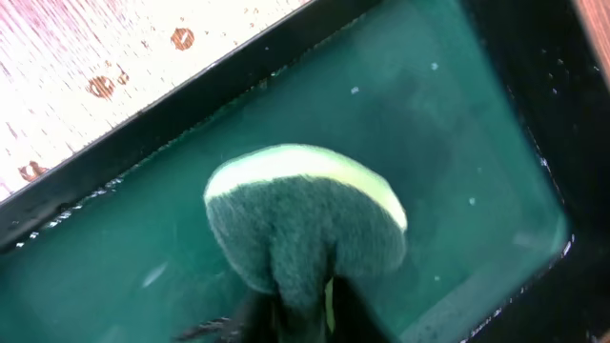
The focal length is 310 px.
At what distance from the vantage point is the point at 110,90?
0.405 feet

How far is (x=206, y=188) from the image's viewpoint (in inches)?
5.26

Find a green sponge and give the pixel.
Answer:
(305, 219)

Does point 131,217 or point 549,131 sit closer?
point 131,217

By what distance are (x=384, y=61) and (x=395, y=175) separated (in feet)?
0.18

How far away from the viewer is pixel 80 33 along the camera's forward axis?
0.12 m

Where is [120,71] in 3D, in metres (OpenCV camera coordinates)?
(-0.075, -0.041, 0.124)

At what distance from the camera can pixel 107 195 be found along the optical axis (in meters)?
0.12

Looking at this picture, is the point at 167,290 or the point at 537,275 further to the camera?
the point at 537,275

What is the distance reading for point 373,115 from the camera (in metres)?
0.15

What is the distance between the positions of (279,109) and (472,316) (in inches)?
5.97

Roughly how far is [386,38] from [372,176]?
66mm

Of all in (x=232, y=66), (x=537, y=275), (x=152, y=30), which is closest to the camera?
(x=232, y=66)

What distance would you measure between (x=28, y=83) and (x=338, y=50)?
12.6 centimetres

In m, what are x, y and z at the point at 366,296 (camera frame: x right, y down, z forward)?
(0.030, 0.062, 0.154)

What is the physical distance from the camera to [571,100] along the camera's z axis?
5.46 inches

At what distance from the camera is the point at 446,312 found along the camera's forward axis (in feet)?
0.54

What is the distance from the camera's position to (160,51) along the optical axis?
0.13 meters
